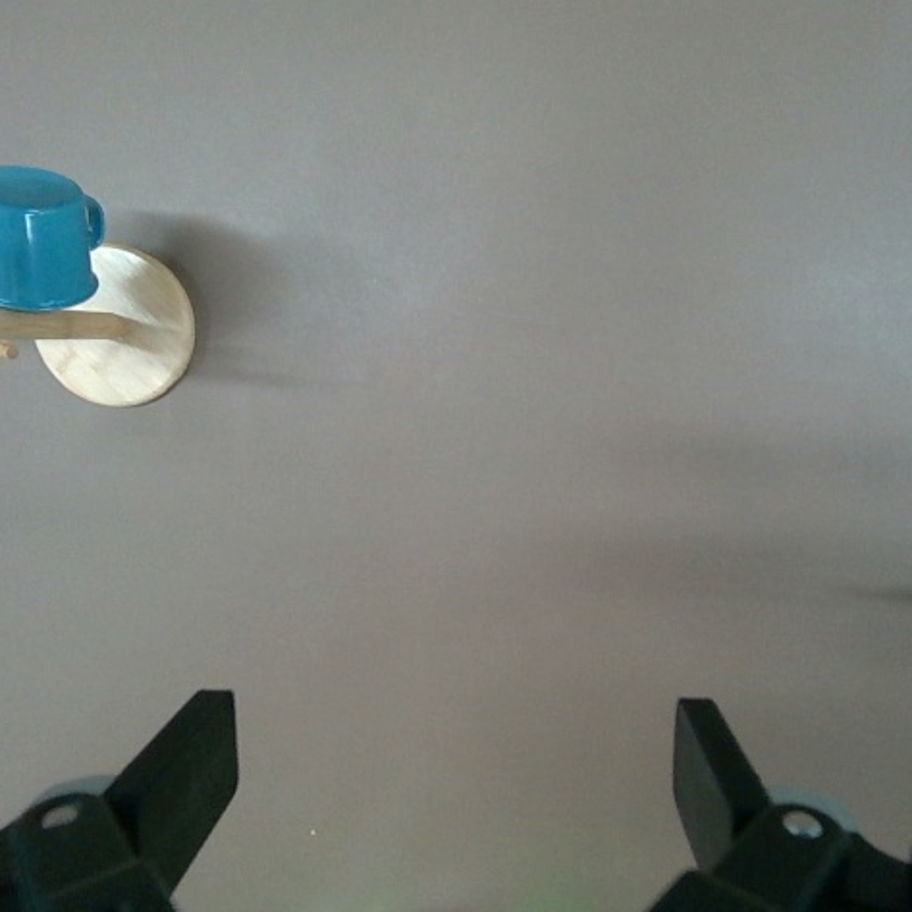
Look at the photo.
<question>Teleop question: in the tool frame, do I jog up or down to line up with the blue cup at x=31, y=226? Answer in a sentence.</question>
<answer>In the gripper's own frame, pointing straight at the blue cup at x=31, y=226 requires the gripper to move up.</answer>
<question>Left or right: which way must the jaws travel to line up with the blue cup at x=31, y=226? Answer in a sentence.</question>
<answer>To bring the tool in line with the blue cup at x=31, y=226, nudge it left.</answer>
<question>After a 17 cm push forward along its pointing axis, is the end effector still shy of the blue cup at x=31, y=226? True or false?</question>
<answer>True.</answer>
